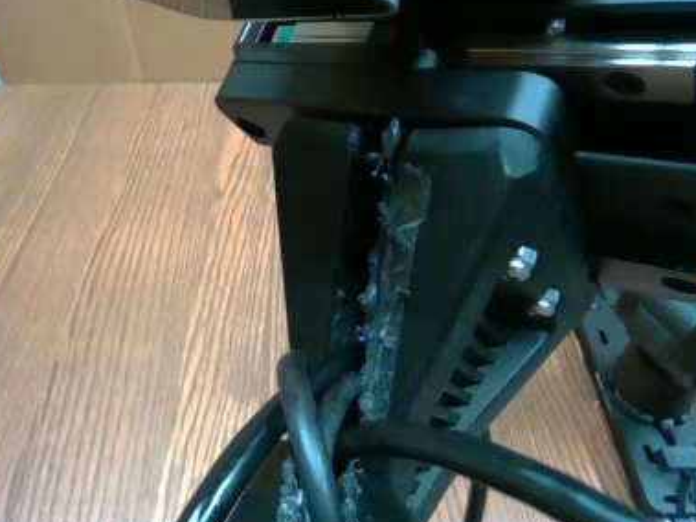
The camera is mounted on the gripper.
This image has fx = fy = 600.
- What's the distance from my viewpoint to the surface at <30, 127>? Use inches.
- About 31.8 in.
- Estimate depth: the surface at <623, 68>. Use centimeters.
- It's about 8.6 cm away.
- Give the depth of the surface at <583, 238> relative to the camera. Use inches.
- The surface at <583, 238> sits about 4.3 in away.
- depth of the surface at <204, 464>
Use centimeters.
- 47.6 cm from the camera.
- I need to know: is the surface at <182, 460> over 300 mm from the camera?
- Yep.
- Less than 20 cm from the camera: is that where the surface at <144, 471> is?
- Nope.
